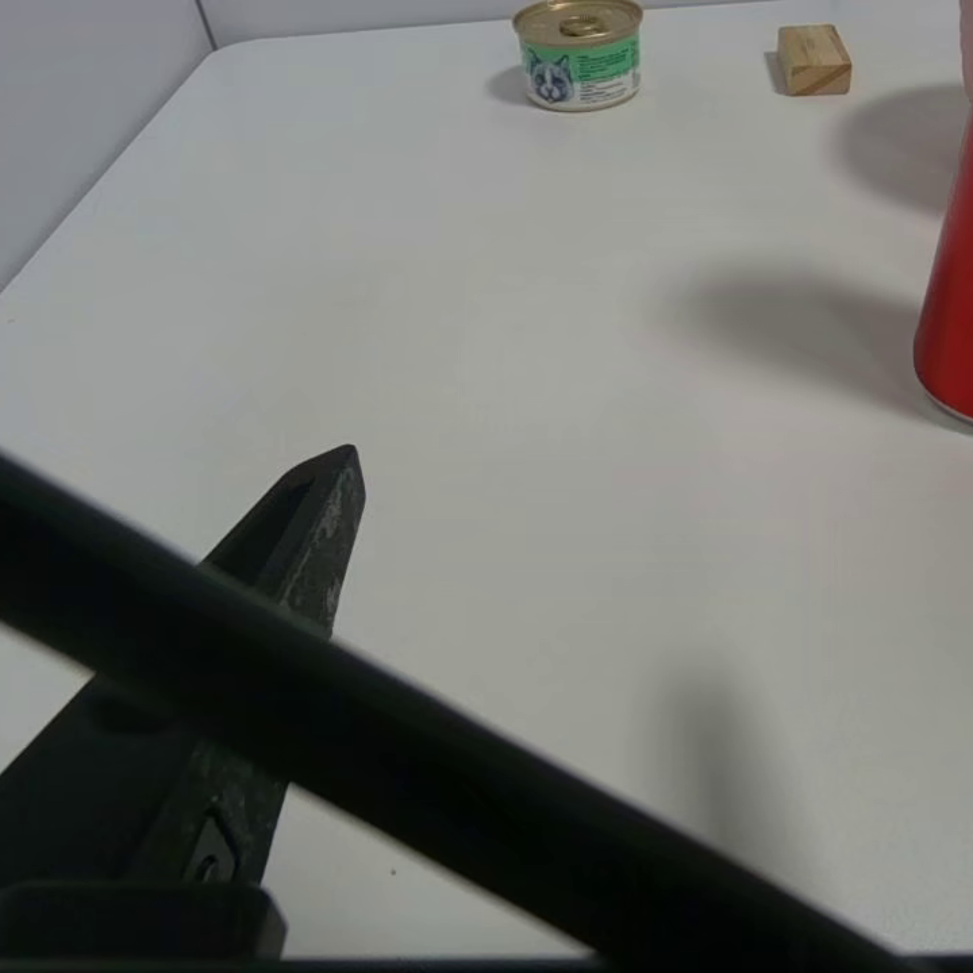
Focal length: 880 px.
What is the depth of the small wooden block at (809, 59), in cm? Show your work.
True size: about 3.5 cm
Edges: (779, 61), (849, 58)
Size in the image = sqrt((849 - 779)^2 + (61 - 58)^2) = 70 px
Distance from the camera = focal length * true size / size in the image = 880 * 3.5 / 70 = 44.0 cm
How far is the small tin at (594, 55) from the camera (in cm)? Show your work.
True size: about 5.8 cm
Edges: (522, 55), (639, 55)
Size in the image = 639 - 522 = 117 px
Distance from the camera = focal length * true size / size in the image = 880 * 5.8 / 117 = 43.6 cm
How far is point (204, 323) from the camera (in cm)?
32.6
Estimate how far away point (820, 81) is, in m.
0.434
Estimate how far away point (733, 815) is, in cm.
17.9
